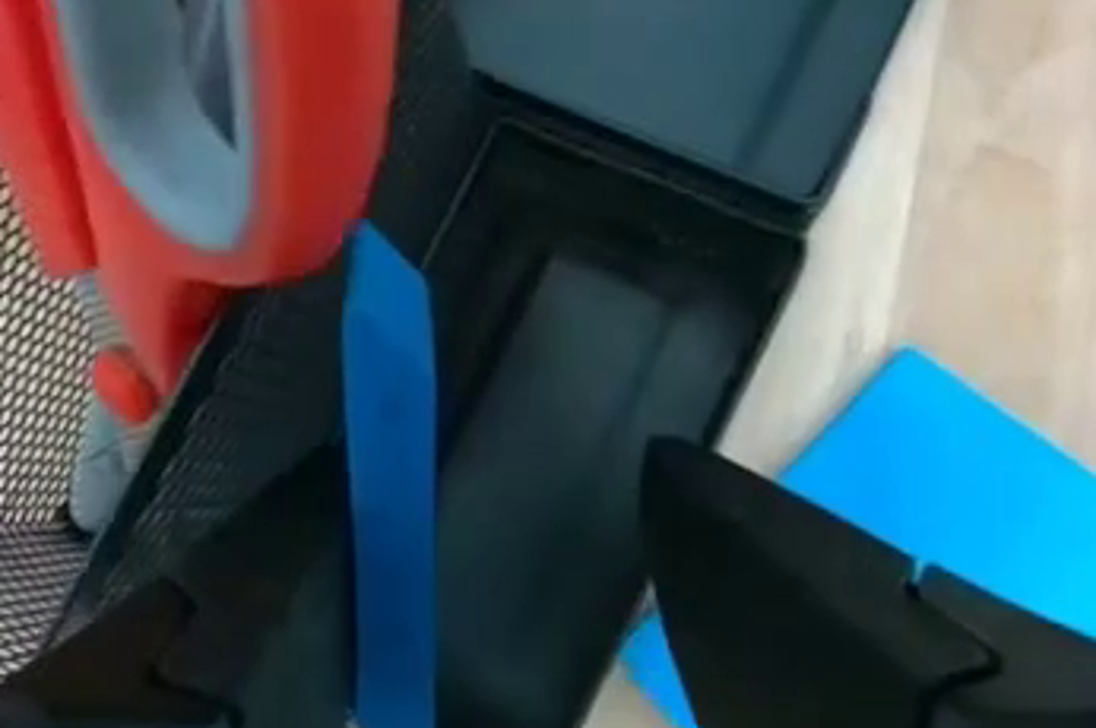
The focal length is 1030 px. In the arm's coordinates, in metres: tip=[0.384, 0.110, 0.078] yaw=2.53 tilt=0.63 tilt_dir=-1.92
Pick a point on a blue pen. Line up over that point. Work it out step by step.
Blue pen: at (394, 599)
Spot straight below the gripper: (541, 508)
Offset right in the image ≈ -0.009 m
Offset up in the image ≈ -0.014 m
Image right, in the arm's axes = (cos(yaw), sin(yaw)) = (cos(2.53), sin(2.53)) = (-0.819, 0.574)
Image up, in the arm's axes = (-sin(yaw), cos(yaw)) = (-0.574, -0.819)
Move = offset right × image right + offset up × image up = -0.009 × (-0.819, 0.574) + (-0.014) × (-0.574, -0.819) = (0.015, 0.006) m
Target = tip + move = (0.384, 0.110) + (0.015, 0.006) = (0.399, 0.116) m
Length of the move = √(0.015² + 0.006²) = 0.016 m
Lined up already (within 0.02 m)? 0.016 < 0.02, so yes
